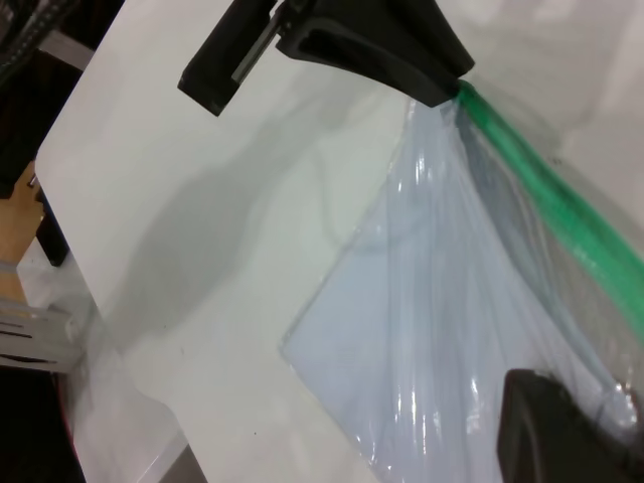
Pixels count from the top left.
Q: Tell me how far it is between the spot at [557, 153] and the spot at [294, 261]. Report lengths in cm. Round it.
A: 20 cm.
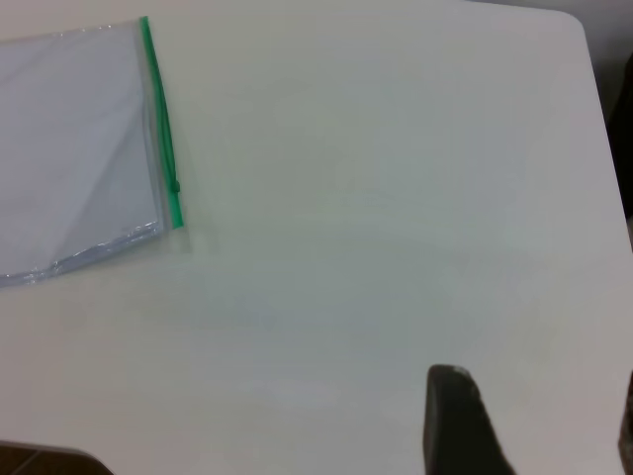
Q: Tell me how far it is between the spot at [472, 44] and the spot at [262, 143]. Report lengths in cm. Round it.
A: 28 cm.
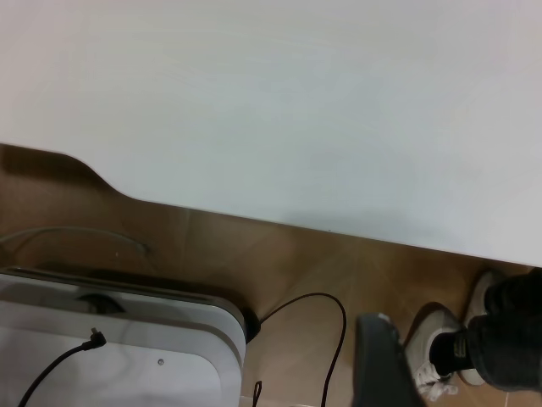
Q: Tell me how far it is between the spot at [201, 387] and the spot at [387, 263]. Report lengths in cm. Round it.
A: 65 cm.
